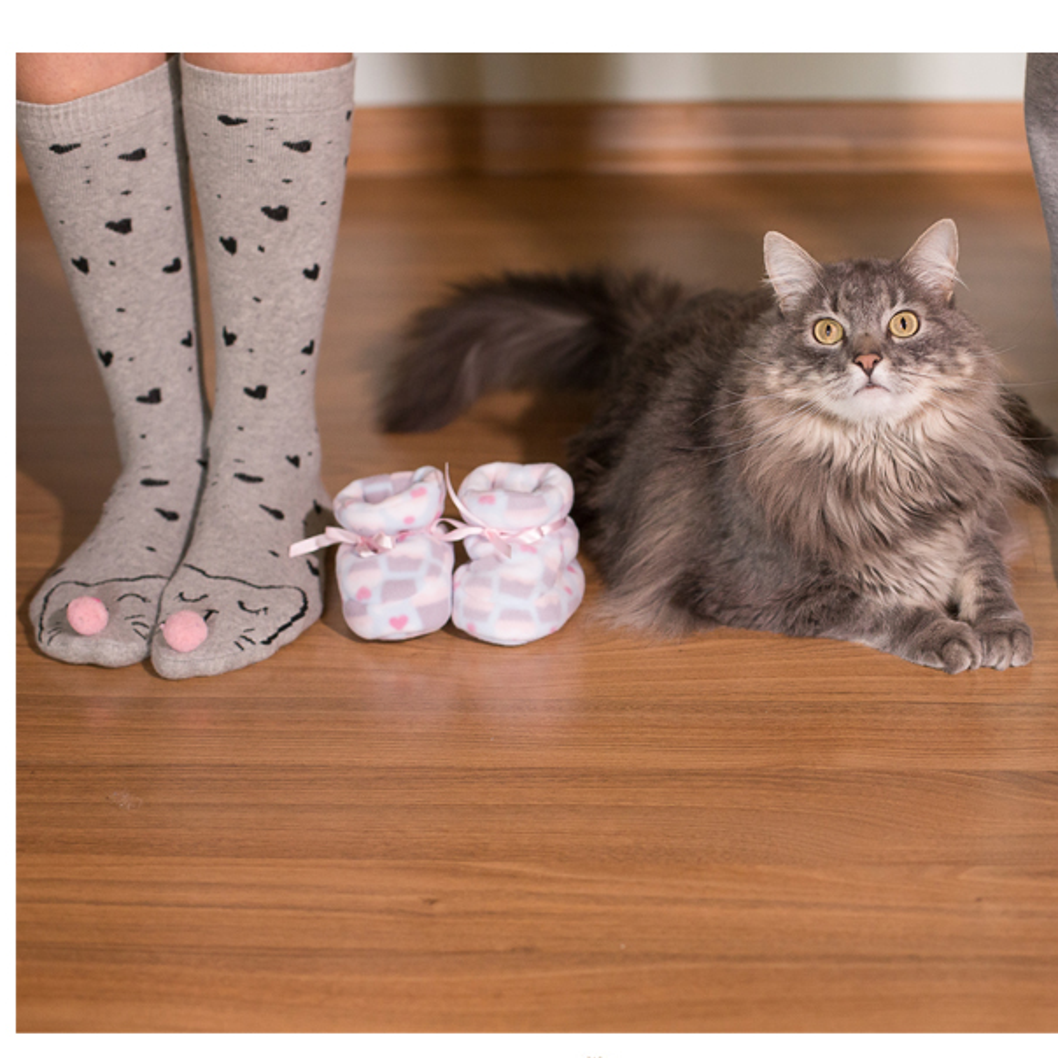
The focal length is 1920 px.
Input: So how long's the pink ribbon bow at pixel (363, 540)? Use mm.
Output: 84
Input: Estimate the real-world distance between the pink ribbon bow at pixel (363, 540) and the gray sock with heart print at pixel (256, 359). Use mm.
Output: 123
Input: How far from the camera would you say the gray sock with heart print at pixel (256, 359) is? Use mm.
Output: 1022
